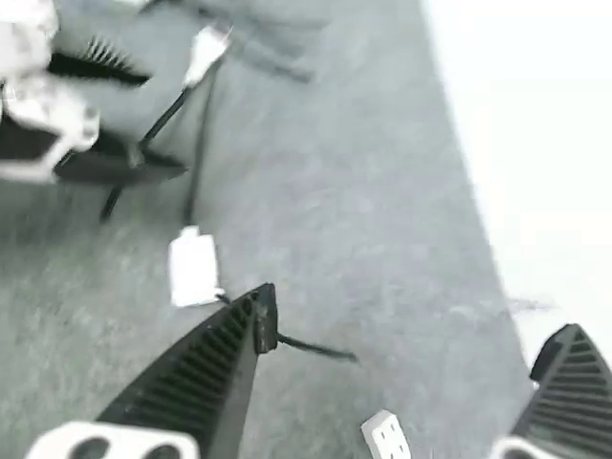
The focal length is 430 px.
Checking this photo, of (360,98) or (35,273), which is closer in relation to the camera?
(35,273)

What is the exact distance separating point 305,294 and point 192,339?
10.52 inches

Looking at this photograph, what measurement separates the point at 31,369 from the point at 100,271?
0.238 feet

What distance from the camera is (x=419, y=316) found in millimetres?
425

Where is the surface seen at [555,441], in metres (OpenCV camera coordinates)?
(0.044, 0.038, 0.078)

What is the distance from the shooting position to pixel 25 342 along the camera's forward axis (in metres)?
0.273

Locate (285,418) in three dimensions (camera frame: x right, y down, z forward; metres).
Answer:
(-0.023, 0.152, 0.348)

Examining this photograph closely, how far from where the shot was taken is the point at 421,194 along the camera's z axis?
17.44 inches

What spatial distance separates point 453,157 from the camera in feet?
1.551

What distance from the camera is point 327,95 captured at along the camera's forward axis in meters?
0.394

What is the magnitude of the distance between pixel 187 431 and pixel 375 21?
43.6 cm

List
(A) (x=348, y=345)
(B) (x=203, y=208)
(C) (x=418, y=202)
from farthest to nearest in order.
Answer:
(C) (x=418, y=202), (A) (x=348, y=345), (B) (x=203, y=208)

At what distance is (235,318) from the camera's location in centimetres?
11.5

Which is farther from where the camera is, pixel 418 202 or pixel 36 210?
pixel 418 202

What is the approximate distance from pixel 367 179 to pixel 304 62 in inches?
4.72

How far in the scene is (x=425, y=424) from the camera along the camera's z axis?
16.48 inches

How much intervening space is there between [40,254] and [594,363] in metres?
0.302

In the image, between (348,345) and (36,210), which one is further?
(348,345)

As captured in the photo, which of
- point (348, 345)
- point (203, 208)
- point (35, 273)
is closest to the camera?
point (35, 273)

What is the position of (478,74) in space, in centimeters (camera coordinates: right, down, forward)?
(19.8, -18.8, 52.0)

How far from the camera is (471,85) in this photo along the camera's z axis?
0.523m

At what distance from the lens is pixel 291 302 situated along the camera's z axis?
0.360m
